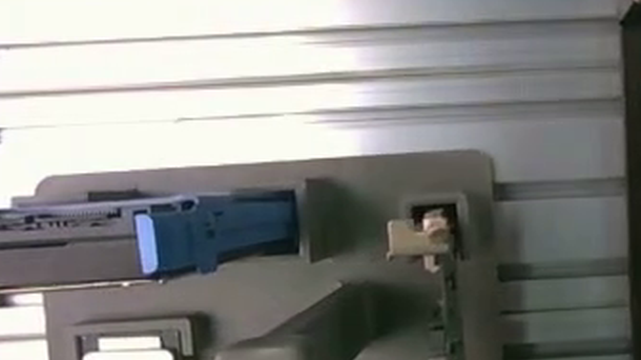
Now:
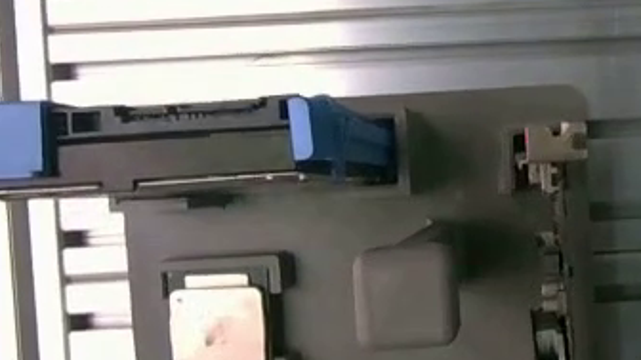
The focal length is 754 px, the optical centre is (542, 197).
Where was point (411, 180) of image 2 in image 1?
[311, 249]
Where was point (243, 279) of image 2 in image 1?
[155, 341]
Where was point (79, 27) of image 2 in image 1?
[0, 93]
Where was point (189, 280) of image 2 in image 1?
[103, 343]
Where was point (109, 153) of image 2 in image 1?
out of view
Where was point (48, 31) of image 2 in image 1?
out of view
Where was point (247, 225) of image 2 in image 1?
[162, 288]
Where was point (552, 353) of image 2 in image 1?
out of view
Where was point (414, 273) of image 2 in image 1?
out of view
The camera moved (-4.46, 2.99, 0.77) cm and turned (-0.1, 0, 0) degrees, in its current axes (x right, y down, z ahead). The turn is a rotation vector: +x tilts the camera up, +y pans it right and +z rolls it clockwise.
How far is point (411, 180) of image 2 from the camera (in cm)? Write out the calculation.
Same point in image 1: (311, 249)
Lens distortion: small
Corrected for the turn = (311, 249) rotated by (0.1, 0, 0) degrees = (311, 248)
Parallax in x = 311 - 411 = -100 px
Pixels from centre = 311 - 542 = -231 px
Depth = (focal length * move right - pixels from centre * move ahead) / parallax = (754 * (-4.46) - (-231) * 0.77) / (-100) = (-3362.84 - (-177.87)) / (-100) = -3184.97 / (-100) = 31.8 cm
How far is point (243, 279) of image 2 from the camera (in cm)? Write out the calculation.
Same point in image 1: (155, 341)
Lens distortion: small
Corrected for the turn = (155, 341) rotated by (0.1, 0, 0) degrees = (155, 340)
Parallax in x = 155 - 243 = -88 px
Pixels from centre = 155 - 542 = -387 px
Depth = (focal length * move right - pixels from centre * move ahead) / parallax = (754 * (-4.46) - (-387) * 0.77) / (-88) = (-3362.84 - (-297.99)) / (-88) = -3064.85 / (-88) = 34.8 cm
